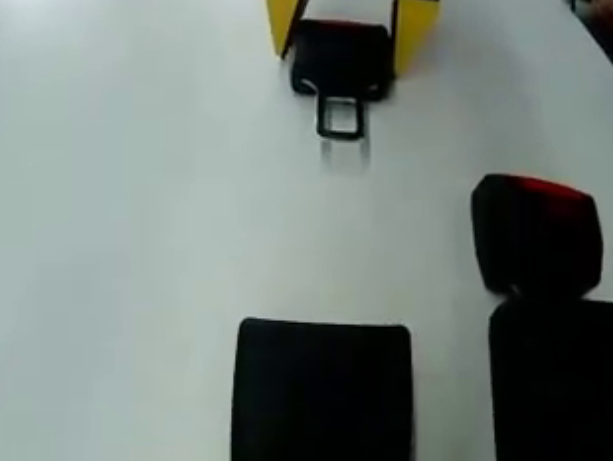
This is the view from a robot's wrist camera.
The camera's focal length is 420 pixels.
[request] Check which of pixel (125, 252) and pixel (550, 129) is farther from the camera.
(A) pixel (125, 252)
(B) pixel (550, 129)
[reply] B
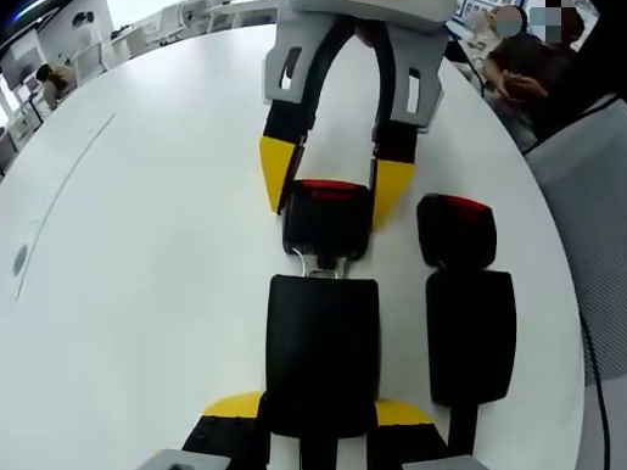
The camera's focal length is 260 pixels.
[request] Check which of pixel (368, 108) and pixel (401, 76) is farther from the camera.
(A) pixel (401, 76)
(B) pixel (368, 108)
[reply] B
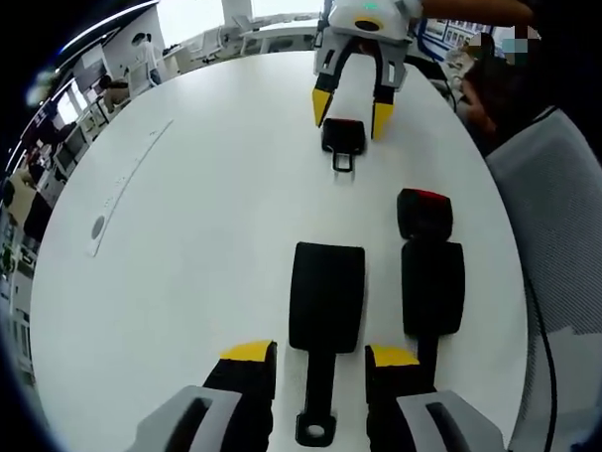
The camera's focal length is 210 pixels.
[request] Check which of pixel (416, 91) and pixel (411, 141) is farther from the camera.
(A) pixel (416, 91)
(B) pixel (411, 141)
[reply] A
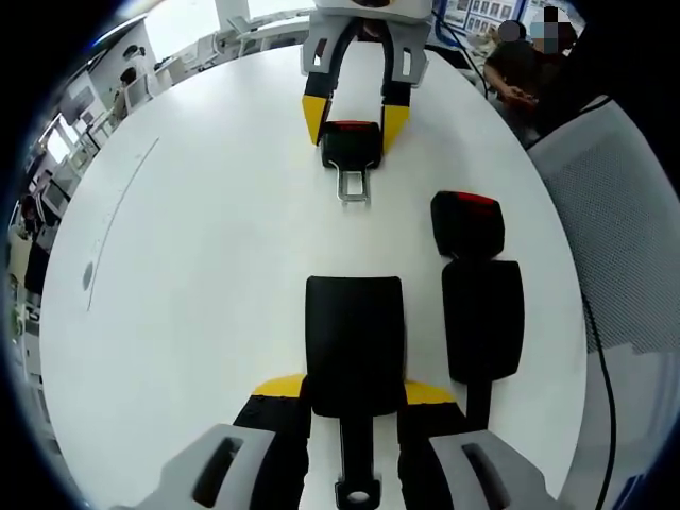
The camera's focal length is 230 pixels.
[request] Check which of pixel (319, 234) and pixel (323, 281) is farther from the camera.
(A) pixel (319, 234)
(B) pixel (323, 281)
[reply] A
